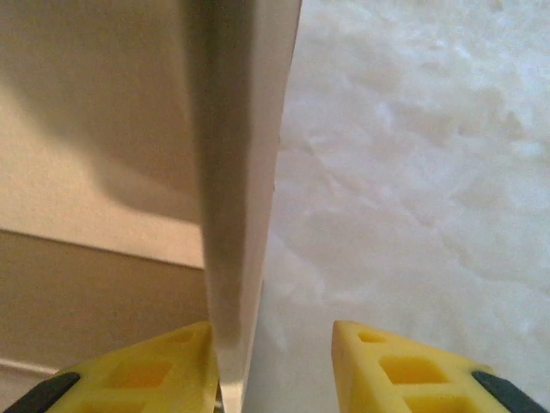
From where the picture was taken, the surface at 407,60 is about 0.21 m away.
The depth at the surface at 25,340 is 0.12 m.
The surface at 100,111 sits 0.09 m from the camera.
Seen from the camera, the surface at 422,126 lies at a depth of 0.19 m.
The distance from the camera to the surface at 478,19 is 0.23 m.
The depth at the surface at 82,157 is 0.10 m.
The surface at 159,117 has a depth from the camera of 0.09 m.
